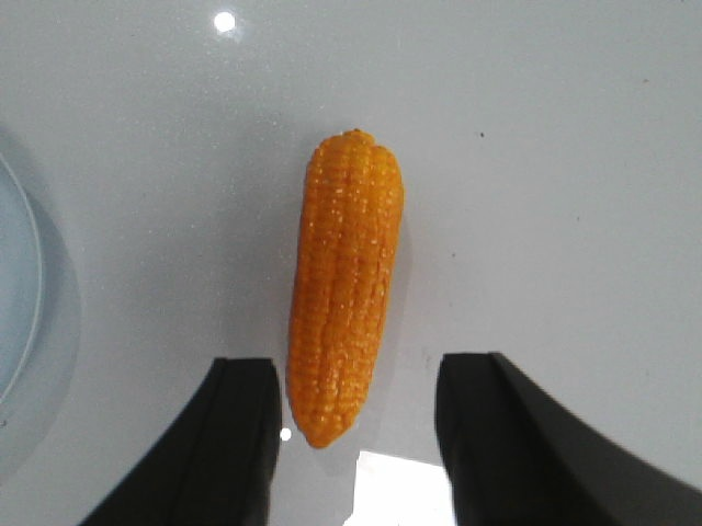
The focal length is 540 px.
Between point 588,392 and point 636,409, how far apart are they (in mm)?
25

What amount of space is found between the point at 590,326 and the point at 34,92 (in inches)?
11.94

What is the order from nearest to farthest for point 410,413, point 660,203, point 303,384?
point 303,384
point 410,413
point 660,203

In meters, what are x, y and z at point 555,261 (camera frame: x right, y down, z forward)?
(0.106, 0.006, 0.276)

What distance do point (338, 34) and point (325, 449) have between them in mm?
212

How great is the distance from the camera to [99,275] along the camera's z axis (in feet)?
0.866

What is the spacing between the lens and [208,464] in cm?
8.1

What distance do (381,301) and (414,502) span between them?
101 millimetres

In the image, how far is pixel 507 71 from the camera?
0.949 ft

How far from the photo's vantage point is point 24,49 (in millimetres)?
278

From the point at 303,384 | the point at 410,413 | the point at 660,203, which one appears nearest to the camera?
the point at 303,384

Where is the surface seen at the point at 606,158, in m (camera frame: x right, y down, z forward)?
(0.135, -0.048, 0.285)

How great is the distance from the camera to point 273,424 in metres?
0.104

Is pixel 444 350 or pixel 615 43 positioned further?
pixel 615 43

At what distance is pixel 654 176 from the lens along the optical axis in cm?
28.5

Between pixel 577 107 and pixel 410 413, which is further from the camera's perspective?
pixel 577 107

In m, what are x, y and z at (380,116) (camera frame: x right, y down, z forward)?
(0.017, -0.070, 0.282)

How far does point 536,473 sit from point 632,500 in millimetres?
16

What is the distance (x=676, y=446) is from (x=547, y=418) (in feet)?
0.756

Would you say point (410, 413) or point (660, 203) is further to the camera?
point (660, 203)

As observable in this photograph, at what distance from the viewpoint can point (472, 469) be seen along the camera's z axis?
0.087 m

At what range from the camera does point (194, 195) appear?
27.2 centimetres

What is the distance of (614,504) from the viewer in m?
0.068
